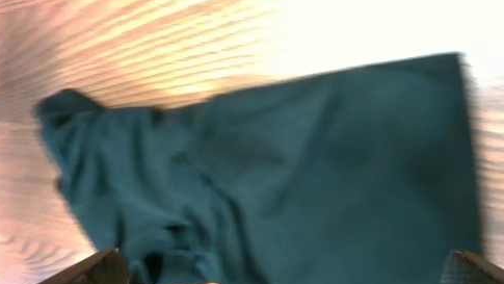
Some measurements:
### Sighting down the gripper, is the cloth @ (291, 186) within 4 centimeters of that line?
no

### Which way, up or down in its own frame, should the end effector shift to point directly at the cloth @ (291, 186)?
down

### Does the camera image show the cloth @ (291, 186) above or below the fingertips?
above

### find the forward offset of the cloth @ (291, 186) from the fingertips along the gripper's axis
14.6 centimeters

